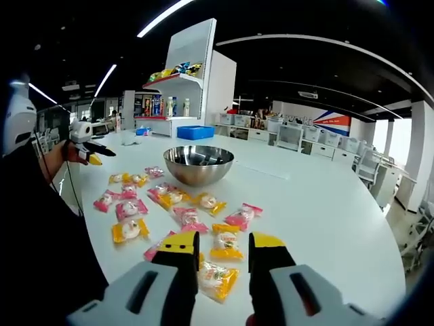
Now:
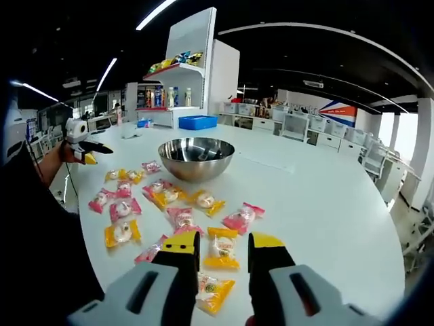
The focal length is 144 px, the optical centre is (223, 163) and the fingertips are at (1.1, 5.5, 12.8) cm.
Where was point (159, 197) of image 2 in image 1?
[165, 199]
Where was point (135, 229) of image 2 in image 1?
[143, 227]
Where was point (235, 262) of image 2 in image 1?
[239, 253]
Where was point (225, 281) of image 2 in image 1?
[232, 269]
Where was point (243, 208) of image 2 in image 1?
[243, 207]
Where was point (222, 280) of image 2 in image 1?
[229, 268]
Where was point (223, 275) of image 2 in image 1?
[229, 265]
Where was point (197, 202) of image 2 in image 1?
[201, 202]
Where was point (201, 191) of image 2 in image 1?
[203, 194]
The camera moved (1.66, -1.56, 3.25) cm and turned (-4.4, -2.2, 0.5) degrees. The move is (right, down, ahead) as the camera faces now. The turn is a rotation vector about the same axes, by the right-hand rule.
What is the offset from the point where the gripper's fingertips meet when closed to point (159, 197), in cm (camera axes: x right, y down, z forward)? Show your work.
In image 1: (165, 199)
Lens distortion: too large to triangulate
Depth ≈ 28.2 cm
Right of the camera ≈ -13.7 cm
Down from the camera ≈ 7.4 cm
From the fingertips = (right, down, depth) − fingertips = (-13.7, 7.4, 28.2) − (1.1, 5.5, 12.8) = (-14.8, 1.9, 15.4) cm
Between the fingers? no
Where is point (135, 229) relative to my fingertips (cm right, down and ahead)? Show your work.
In image 1: (143, 227)
Lens distortion: too large to triangulate
Depth ≈ 19.6 cm
Right of the camera ≈ -15.3 cm
Down from the camera ≈ 11.5 cm
From the fingertips = (right, down, depth) − fingertips = (-15.3, 11.5, 19.6) − (1.1, 5.5, 12.8) = (-16.4, 6.0, 6.8) cm
Between the fingers? no
